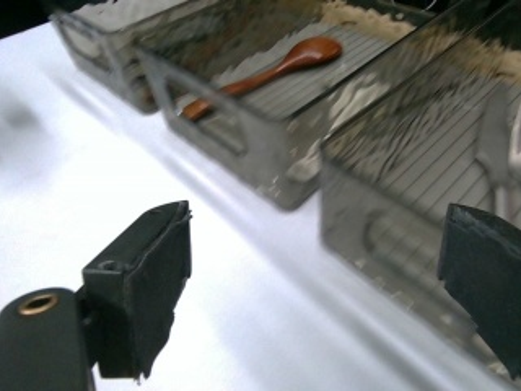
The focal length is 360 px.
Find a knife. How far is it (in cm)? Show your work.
Location: (494, 131)
Opposite edges: (476, 153), (508, 152)
Size in pixels = sqrt((508 - 476)^2 + (153 - 152)^2) = 32 px
Real size ≈ 2.2 cm
Depth = focal length * real size / size in pixels = 360 * 2.2 / 32 = 24.8 cm
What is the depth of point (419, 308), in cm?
17.7
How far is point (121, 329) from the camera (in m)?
0.063
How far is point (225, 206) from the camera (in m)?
0.245
